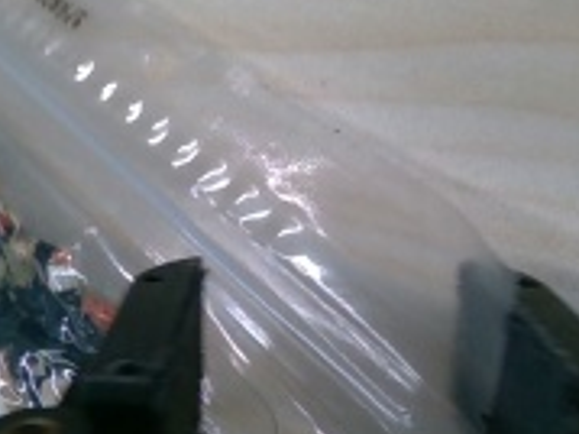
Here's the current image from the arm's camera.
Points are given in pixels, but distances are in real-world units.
The point at (577,244) and the point at (205,150) are 7.1 centimetres apart.
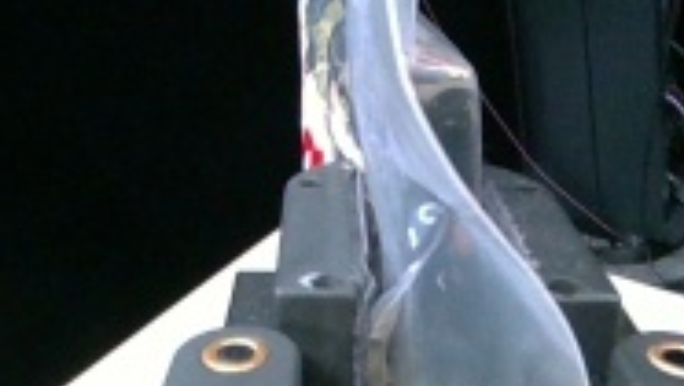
The point at (1,137) and the point at (660,174) are 109.7 centimetres apart.
